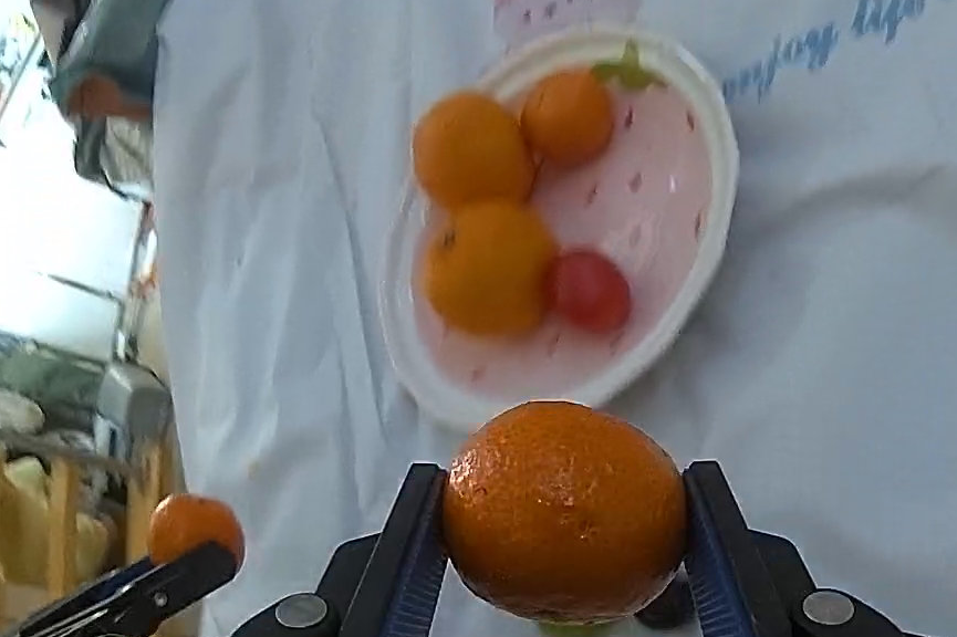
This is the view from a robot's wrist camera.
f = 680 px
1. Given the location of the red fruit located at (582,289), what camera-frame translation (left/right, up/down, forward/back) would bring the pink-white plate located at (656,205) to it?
3.2 cm to the left / 3.7 cm down / 1.8 cm back
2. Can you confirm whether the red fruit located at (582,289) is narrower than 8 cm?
yes
